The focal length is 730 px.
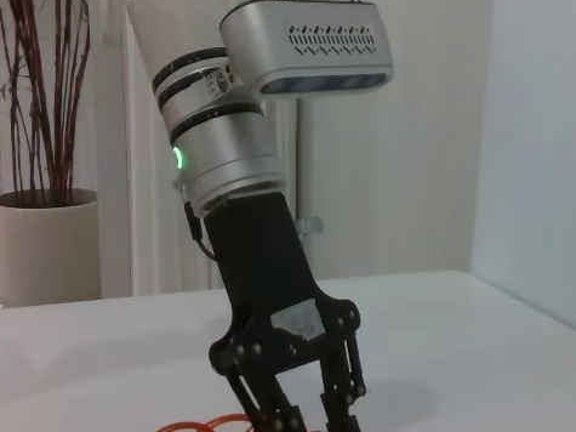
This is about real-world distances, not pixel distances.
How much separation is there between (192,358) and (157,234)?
105.4 cm

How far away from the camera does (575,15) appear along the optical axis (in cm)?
66.0

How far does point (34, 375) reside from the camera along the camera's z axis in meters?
0.573

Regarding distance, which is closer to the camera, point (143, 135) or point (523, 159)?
point (523, 159)

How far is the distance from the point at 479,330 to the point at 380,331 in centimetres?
9.1

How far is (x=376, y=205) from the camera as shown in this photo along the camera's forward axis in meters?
1.360

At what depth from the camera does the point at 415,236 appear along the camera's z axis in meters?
1.218

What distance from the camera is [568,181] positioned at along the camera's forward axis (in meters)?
0.677

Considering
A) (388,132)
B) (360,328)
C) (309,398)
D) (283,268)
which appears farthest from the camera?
(388,132)

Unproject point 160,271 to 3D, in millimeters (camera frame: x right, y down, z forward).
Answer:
(-285, 123, 1652)

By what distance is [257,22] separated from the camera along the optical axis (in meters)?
0.337

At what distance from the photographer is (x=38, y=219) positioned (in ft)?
6.714

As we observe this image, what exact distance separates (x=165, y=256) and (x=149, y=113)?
1.050ft

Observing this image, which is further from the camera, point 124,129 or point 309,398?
point 124,129

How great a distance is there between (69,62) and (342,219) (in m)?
1.104

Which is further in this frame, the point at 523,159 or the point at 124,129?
the point at 124,129

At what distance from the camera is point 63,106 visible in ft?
7.225

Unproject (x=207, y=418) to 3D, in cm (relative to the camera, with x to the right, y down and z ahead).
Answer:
(-5.5, 13.9, 51.0)

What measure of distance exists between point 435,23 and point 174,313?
66.5cm

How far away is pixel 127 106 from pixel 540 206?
1074 mm

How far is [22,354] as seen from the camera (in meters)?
0.612

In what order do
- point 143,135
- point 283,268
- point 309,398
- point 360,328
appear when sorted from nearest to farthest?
point 283,268 → point 309,398 → point 360,328 → point 143,135

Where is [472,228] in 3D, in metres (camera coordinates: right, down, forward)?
(0.210, 0.014, 0.837)
